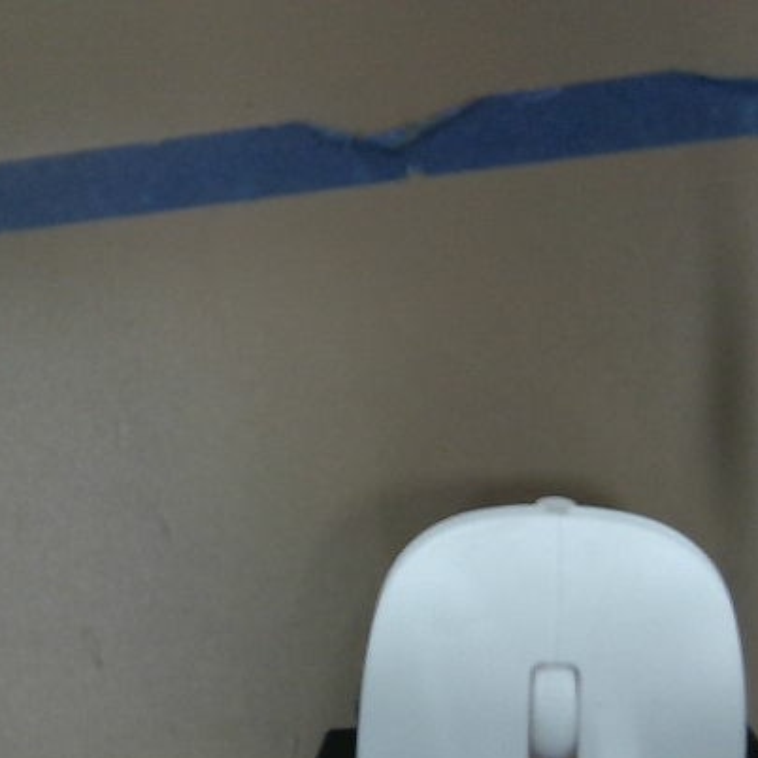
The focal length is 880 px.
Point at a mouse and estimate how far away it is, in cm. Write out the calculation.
Position in the image: (553, 642)
Endpoints: (361, 701), (745, 701)
Span in pixels = 745 - 361 = 384 px
Actual span ≈ 5.7 cm
Depth = focal length · actual span / span in pixels = 880 · 5.7 / 384 = 13.1 cm
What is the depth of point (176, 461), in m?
0.143
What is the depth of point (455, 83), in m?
0.126
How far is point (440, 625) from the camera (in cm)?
12.9
